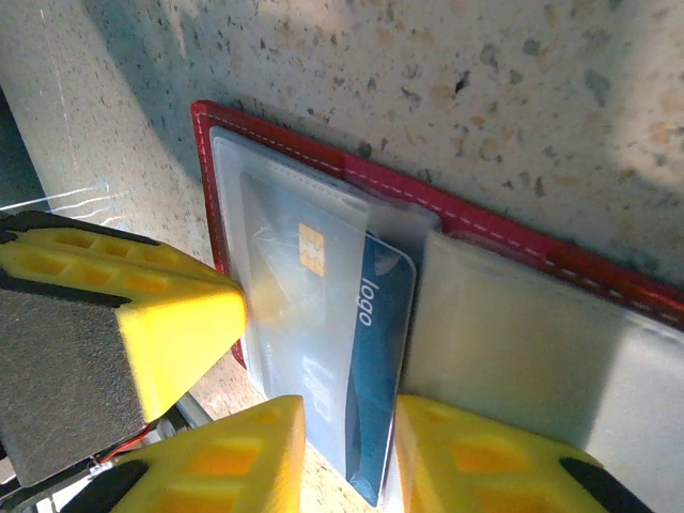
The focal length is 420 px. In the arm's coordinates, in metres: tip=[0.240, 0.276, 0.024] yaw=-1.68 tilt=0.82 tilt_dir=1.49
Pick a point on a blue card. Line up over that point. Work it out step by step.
Blue card: pixel (379, 353)
Going straight down, the gripper lands at: (377, 395)
Offset right in the picture ≈ 0.001 m
Offset up in the picture ≈ 0.013 m
Picture right, in the arm's axes = (cos(yaw), sin(yaw)) = (cos(-1.68), sin(-1.68)) = (-0.109, -0.994)
Picture up, in the arm's axes = (-sin(yaw), cos(yaw)) = (0.994, -0.109)
Move = offset right · picture right + offset up · picture up = 0.001 · (-0.109, -0.994) + 0.013 · (0.994, -0.109) = (0.013, -0.002) m
New position = tip + move = (0.240, 0.276) + (0.013, -0.002) = (0.253, 0.274) m
Distance to move = √(0.013² + (-0.002)²) = 0.013 m
Lined up already (within 0.02 m)? 0.013 < 0.02, so yes
